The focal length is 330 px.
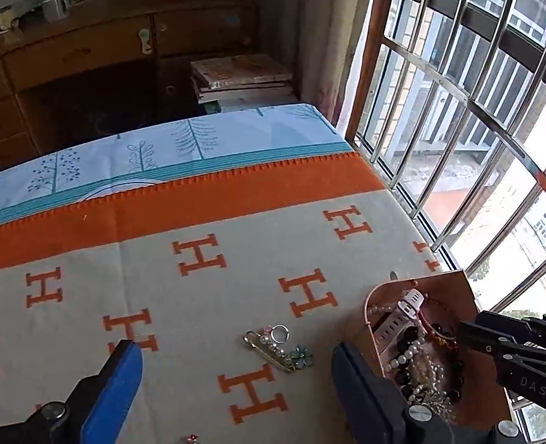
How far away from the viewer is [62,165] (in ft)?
1.328

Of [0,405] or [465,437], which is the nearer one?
[465,437]

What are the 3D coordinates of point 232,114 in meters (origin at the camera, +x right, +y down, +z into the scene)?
(-0.062, -0.174, 0.510)

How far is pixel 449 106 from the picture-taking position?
1.310 meters

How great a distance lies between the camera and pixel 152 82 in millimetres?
1058

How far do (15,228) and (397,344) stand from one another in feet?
1.498

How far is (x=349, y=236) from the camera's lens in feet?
1.209

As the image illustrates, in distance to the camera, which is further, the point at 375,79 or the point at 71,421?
the point at 375,79

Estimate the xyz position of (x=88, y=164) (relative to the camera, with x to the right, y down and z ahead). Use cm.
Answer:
(-25.6, -8.9, 40.8)

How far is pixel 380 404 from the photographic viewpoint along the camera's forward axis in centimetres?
7.8

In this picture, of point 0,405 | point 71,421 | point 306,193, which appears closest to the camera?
point 71,421

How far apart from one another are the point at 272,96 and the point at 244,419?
2.710 ft

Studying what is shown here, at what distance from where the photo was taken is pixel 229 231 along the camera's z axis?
0.353m

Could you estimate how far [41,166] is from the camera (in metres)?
0.402

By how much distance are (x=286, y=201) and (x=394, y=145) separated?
708 mm

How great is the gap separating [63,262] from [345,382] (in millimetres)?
323

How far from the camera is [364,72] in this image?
908 millimetres
